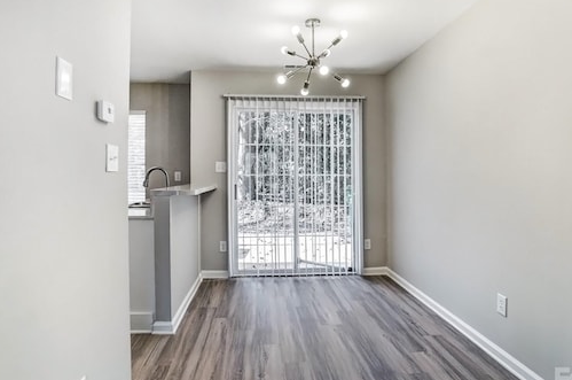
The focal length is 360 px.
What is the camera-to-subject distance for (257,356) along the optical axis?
7.79 ft

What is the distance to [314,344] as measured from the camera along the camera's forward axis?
252 cm

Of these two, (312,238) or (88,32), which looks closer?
(88,32)

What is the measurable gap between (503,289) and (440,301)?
888mm

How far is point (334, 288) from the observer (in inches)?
151

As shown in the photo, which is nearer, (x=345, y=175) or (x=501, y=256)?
(x=501, y=256)

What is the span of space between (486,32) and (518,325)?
191 cm

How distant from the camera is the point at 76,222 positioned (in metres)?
1.33

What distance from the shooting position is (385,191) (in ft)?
14.5

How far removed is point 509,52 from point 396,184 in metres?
2.12

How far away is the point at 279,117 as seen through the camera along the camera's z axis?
4354 mm

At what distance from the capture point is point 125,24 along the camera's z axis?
1786 mm

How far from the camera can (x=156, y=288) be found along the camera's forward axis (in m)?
2.77

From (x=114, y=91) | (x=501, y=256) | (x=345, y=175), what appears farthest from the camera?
(x=345, y=175)

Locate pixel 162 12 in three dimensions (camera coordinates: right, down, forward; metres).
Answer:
(-0.93, -1.34, 2.81)

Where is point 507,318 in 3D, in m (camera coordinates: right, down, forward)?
(1.38, 0.80, 2.19)

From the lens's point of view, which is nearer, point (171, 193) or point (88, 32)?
point (88, 32)

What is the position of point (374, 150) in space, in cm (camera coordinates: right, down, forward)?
(109, -48, 441)

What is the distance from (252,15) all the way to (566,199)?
2.44m

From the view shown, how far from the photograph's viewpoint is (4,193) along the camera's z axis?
3.12 feet

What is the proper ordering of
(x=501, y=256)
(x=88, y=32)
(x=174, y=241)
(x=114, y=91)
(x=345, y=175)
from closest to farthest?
(x=88, y=32) < (x=114, y=91) < (x=501, y=256) < (x=174, y=241) < (x=345, y=175)

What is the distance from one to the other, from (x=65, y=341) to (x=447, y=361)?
6.91 ft

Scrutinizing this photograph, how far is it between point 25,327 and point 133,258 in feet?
6.05
